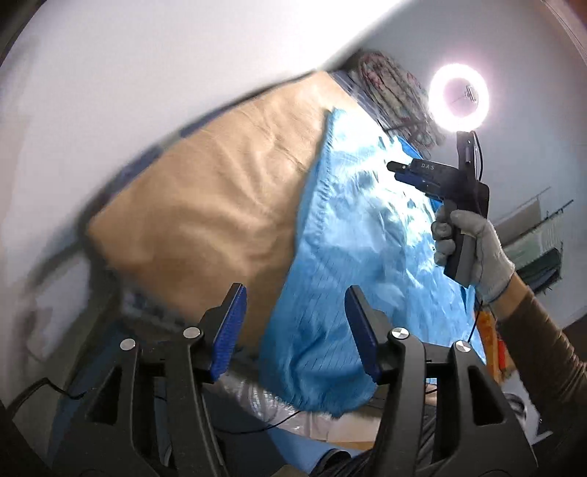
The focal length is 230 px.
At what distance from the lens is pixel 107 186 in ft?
0.446

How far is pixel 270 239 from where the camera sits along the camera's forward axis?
189 mm

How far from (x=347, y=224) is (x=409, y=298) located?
15.7 cm

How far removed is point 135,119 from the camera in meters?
0.116

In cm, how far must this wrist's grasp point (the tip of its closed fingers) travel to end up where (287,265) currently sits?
5.7

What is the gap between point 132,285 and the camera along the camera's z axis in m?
0.120

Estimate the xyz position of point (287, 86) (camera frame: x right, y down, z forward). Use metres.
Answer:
(-0.010, -0.258, 0.336)

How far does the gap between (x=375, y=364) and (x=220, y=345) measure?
5.6 cm

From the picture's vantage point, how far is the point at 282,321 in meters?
0.152

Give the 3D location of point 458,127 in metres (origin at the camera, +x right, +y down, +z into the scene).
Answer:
(0.621, -0.401, 0.610)

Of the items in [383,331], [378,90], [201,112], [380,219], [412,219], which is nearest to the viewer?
[383,331]

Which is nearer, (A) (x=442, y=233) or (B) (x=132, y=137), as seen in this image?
(B) (x=132, y=137)

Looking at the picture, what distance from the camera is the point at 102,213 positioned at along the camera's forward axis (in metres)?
0.108

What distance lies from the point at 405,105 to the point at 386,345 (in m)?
1.388

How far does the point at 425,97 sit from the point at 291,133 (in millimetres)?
1185

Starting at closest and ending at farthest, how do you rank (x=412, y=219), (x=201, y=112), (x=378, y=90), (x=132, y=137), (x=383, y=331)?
1. (x=383, y=331)
2. (x=132, y=137)
3. (x=201, y=112)
4. (x=412, y=219)
5. (x=378, y=90)

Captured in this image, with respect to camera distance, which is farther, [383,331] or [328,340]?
[328,340]

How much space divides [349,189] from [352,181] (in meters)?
0.023

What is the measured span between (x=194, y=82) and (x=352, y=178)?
0.793 feet

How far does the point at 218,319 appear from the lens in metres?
0.083

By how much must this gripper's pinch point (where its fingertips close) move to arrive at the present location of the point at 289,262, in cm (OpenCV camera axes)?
(-0.3, -1.0, 5.9)

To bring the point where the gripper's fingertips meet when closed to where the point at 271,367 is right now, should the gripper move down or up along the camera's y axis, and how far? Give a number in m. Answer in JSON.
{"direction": "down", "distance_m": 0.060}

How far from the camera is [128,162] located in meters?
0.147

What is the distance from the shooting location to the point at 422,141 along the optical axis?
116.7cm

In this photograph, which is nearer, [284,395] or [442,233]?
[284,395]

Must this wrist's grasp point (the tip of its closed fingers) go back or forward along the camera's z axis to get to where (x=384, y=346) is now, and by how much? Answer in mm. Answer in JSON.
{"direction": "back", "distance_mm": 62}

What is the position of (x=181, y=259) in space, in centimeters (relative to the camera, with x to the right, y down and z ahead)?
(-7.5, 1.7, 13.7)
